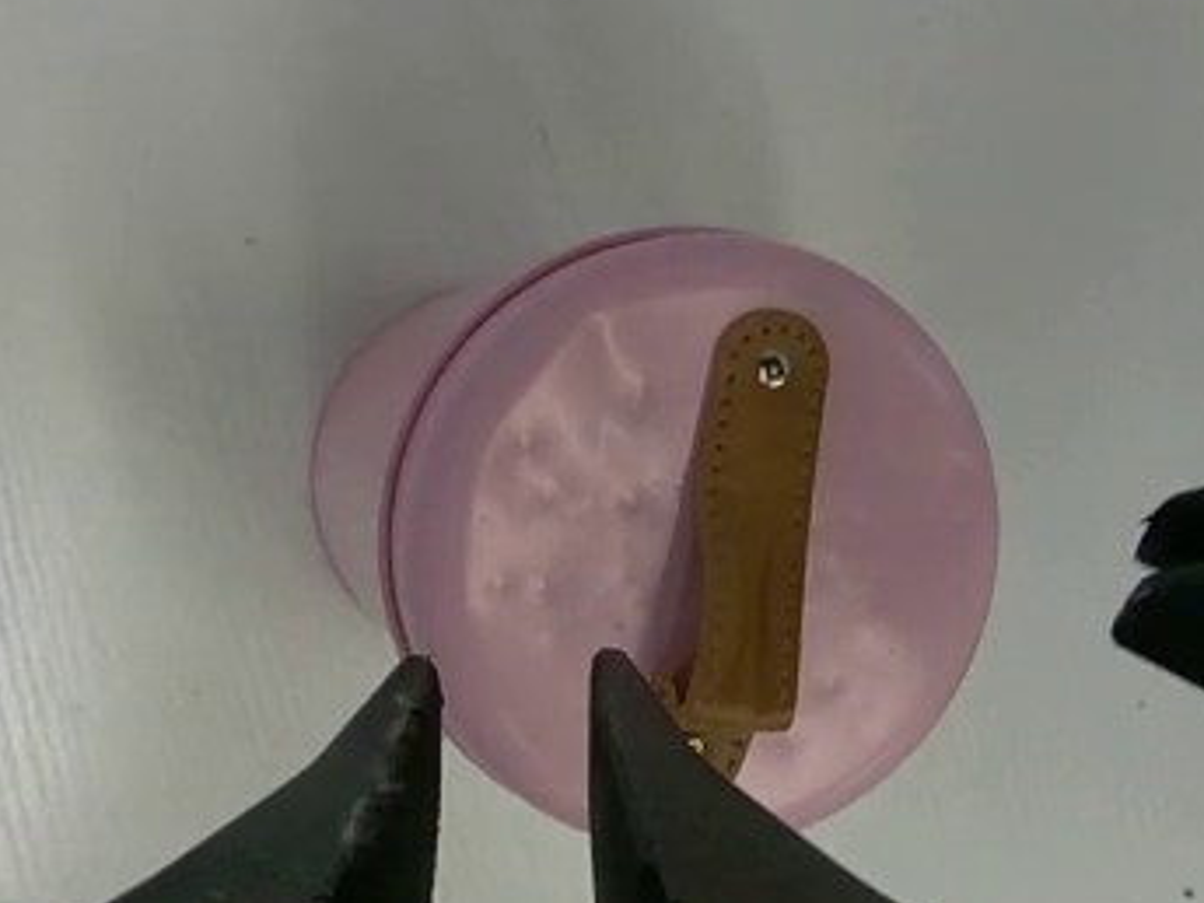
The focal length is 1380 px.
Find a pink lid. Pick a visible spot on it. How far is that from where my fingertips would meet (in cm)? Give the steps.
Where the fingertips would meet: pixel (501, 681), depth ≈ 14.9 cm
Pink lid: pixel (540, 530), depth ≈ 22.2 cm
Ahead = object depth − fingertip depth = 22.2 − 14.9 = 7.3 cm
Right of the fingertips ≈ 0.6 cm
Down from the fingertips ≈ -1.5 cm
Straight-line distance = √(ahead² + right² + down²) = √(7.3² + 0.6² + (-1.5)²) = 7.5 cm
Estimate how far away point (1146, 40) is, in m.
0.419
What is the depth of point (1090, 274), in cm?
42.3
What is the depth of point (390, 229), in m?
0.369
